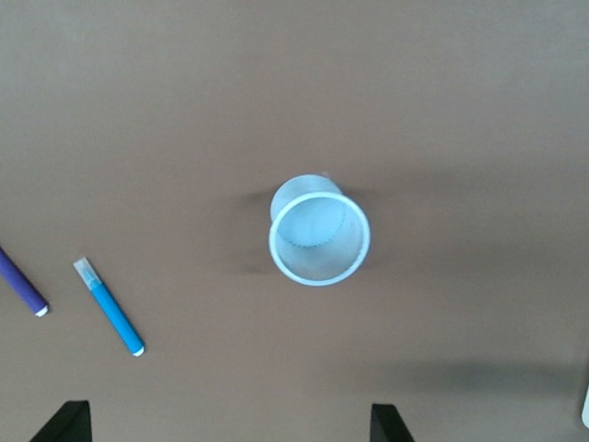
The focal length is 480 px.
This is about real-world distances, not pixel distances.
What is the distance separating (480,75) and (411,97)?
0.07 m

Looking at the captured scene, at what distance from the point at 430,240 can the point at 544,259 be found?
13.9 centimetres

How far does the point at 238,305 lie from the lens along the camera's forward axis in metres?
0.55

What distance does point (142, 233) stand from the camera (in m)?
0.51

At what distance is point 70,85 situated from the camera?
465mm

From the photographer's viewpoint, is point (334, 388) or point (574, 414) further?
point (574, 414)

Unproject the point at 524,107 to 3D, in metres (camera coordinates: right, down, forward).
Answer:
(0.238, -0.117, 0.509)

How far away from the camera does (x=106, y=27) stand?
0.45 metres

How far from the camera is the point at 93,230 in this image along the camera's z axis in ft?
1.67

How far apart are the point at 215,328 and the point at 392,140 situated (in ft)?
0.96

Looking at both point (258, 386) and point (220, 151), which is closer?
point (220, 151)

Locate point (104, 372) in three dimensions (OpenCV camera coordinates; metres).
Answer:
(-0.232, 0.185, 0.559)

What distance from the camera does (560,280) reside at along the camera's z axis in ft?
1.87

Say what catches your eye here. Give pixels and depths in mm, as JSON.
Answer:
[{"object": "blue marker", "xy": [107, 306], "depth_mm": 524}, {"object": "blue cup", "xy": [319, 236], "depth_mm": 527}]

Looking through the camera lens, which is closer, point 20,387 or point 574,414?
point 20,387

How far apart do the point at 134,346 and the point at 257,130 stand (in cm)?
28.7

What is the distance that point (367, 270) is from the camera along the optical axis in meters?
0.55

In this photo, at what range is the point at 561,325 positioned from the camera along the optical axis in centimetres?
58.9
